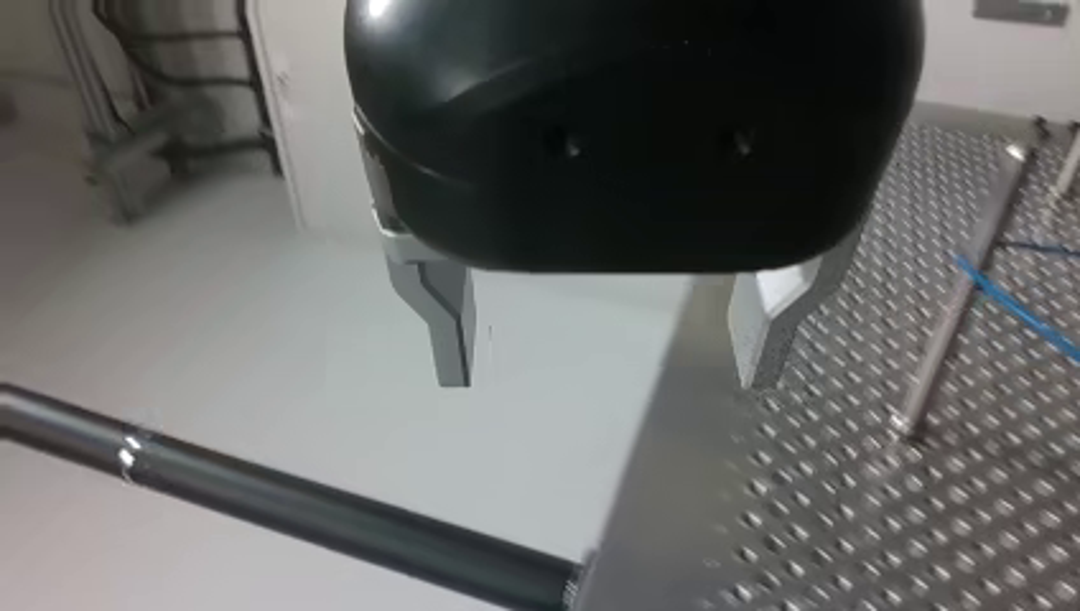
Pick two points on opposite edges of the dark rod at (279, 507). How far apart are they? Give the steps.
Real size ≈ 2.8 cm
Endpoints: (273, 529), (290, 476)
Size in pixels = √((290 - 273)² + (529 - 476)²) = 56 px
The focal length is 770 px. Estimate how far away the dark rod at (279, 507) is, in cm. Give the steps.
Depth = focal length × real size / size in pixels = 770 × 2.8 / 56 = 38.5 cm
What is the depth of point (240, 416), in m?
1.340
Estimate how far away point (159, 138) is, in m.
1.846
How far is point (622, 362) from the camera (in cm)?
146.0
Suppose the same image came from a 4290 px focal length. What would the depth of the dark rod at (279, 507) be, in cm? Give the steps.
Depth = focal length × real size / size in pixels = 4290 × 2.8 / 56 = 214.5 cm
